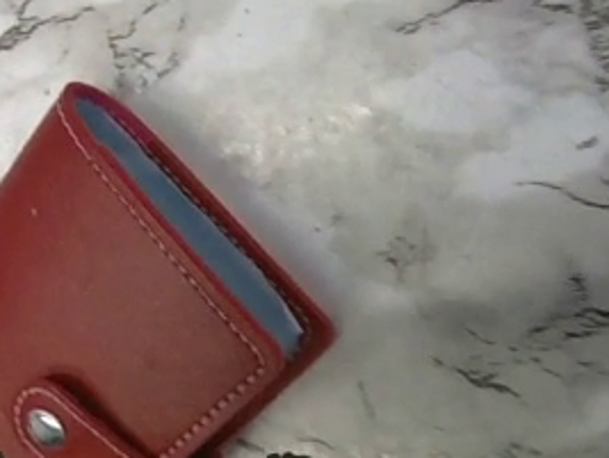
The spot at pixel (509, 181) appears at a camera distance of 172 millimetres.
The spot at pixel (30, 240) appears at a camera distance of 186 millimetres.
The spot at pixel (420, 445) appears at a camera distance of 186 millimetres.
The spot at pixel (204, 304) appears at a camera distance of 172 millimetres.
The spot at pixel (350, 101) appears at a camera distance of 180 millimetres.
